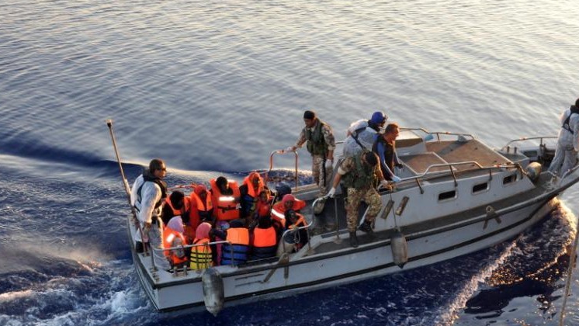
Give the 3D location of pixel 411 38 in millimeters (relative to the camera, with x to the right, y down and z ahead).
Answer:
(5432, -5547, 30190)

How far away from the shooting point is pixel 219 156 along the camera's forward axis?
64.7 ft

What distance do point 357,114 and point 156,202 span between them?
12.0 m

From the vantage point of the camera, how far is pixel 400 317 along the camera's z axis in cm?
1250

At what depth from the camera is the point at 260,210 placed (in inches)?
489

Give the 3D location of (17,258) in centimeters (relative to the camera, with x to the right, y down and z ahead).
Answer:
(-527, 187, 1395)

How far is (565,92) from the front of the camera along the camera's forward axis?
24420 mm

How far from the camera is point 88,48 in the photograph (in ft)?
93.1

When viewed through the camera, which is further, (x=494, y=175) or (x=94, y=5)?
(x=94, y=5)

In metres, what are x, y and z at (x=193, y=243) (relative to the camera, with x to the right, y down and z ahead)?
(-1.70, 1.43, 12.47)

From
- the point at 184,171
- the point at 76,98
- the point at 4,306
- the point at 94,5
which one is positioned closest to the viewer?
the point at 4,306

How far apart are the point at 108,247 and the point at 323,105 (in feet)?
35.9

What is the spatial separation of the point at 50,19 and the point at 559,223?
24105 mm

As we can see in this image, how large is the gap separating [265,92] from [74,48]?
879 centimetres

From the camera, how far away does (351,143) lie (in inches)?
504

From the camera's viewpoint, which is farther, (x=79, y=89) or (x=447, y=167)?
(x=79, y=89)

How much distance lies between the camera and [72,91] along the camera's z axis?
24138 millimetres

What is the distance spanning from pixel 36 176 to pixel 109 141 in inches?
119

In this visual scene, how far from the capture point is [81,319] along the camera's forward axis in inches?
480

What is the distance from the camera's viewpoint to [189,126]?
21649 mm

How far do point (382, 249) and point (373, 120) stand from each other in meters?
2.48

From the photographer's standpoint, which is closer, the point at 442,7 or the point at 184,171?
the point at 184,171

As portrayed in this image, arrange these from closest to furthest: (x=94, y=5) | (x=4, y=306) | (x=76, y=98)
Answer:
(x=4, y=306) → (x=76, y=98) → (x=94, y=5)
